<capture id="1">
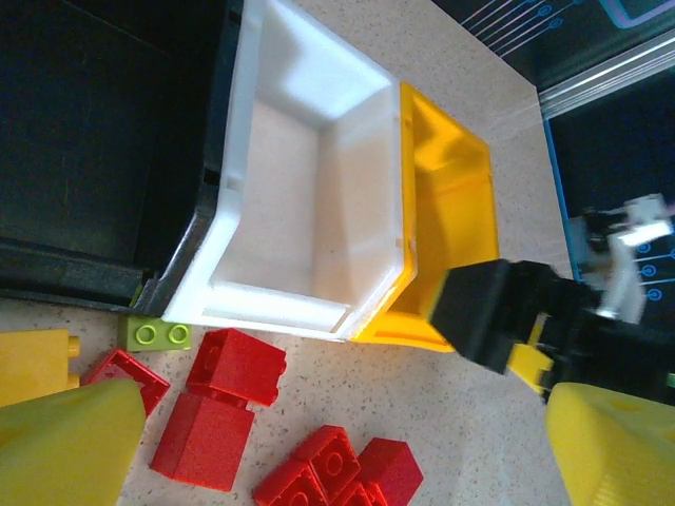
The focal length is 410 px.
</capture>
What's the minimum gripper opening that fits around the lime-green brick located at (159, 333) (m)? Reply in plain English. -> About 0.016 metres, judging by the image.
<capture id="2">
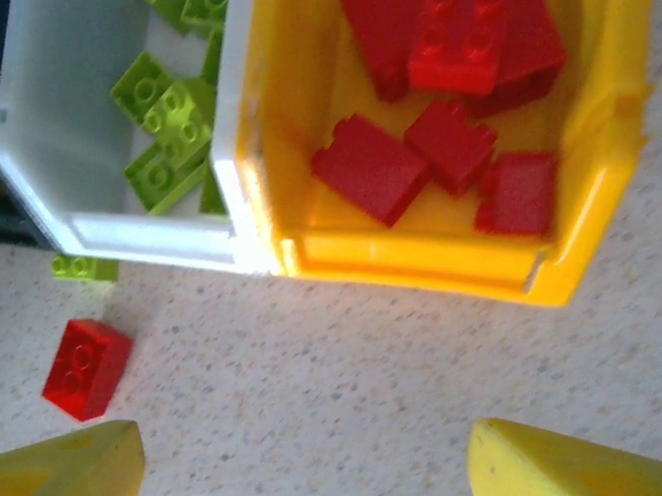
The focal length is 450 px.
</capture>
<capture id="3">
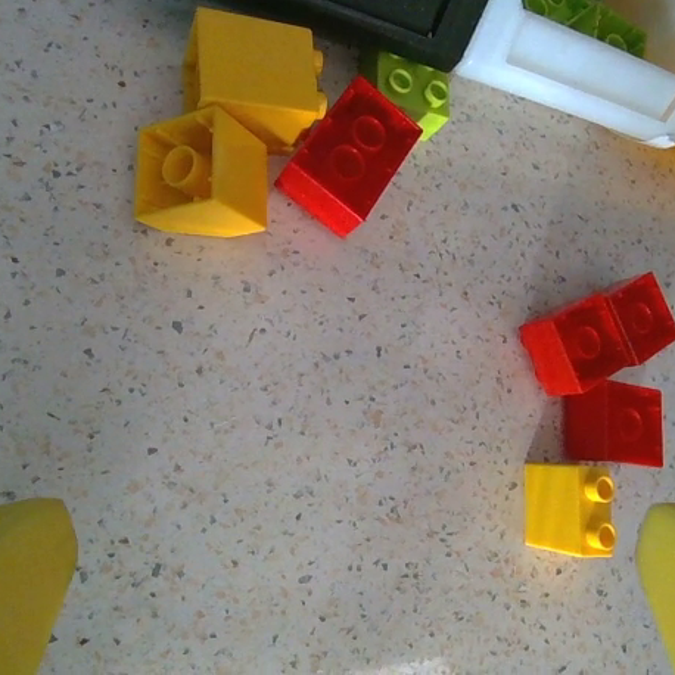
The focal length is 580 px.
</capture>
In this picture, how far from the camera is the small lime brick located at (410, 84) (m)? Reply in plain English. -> The depth is 0.214 metres.
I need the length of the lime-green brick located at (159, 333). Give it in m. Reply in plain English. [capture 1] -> Around 0.035 metres long.
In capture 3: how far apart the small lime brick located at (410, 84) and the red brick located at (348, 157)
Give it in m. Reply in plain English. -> 0.042 metres
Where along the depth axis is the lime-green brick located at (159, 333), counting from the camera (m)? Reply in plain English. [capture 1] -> It's 0.204 metres away.
